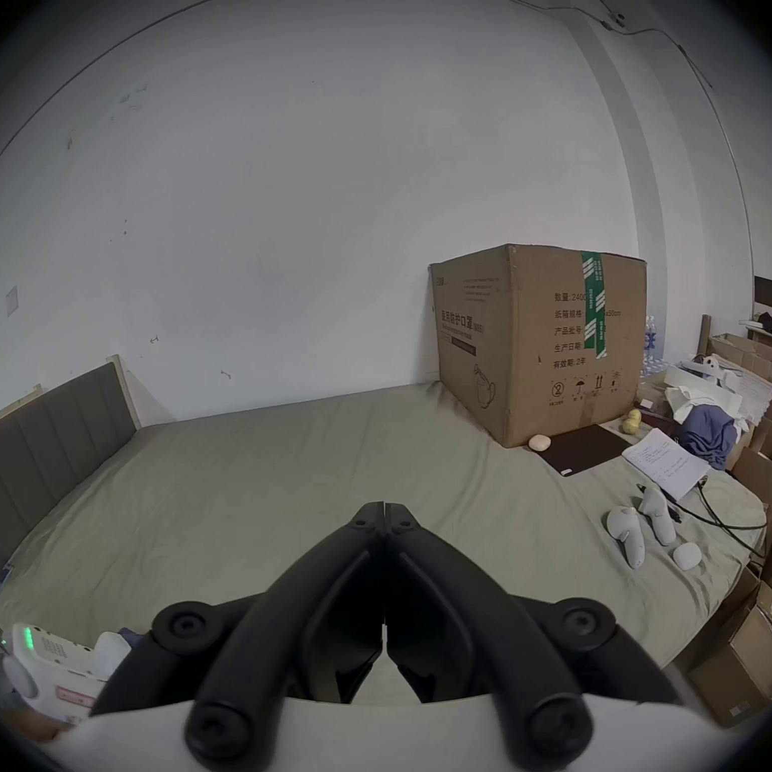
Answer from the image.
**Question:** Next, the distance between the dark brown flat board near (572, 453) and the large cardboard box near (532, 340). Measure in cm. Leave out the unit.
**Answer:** 29.9

